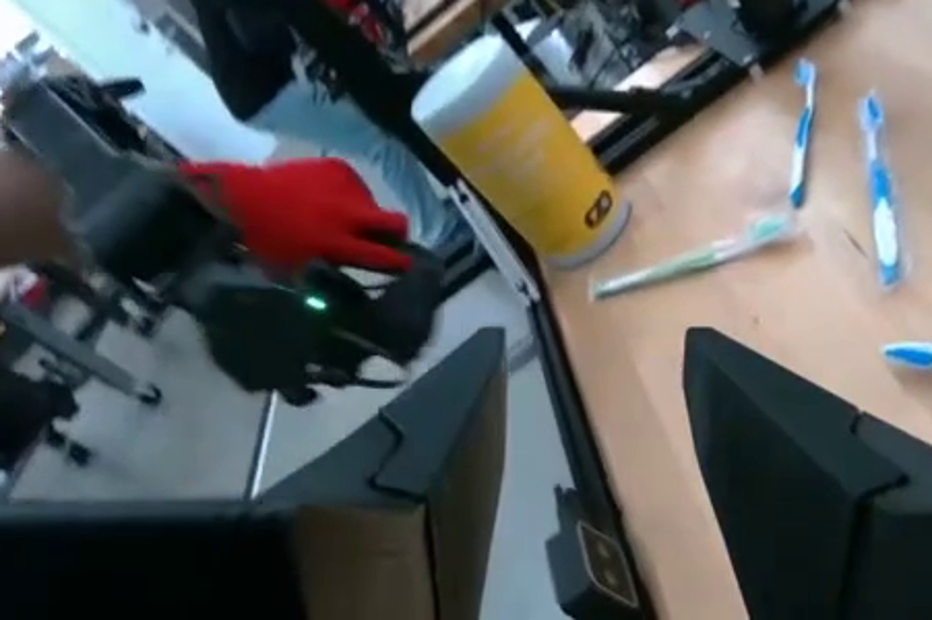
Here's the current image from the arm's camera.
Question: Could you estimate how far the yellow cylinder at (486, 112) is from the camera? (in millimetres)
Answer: around 571 mm

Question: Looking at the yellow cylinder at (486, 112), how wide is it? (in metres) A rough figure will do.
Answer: around 0.10 m

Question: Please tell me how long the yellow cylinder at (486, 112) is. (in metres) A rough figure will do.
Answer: around 0.23 m

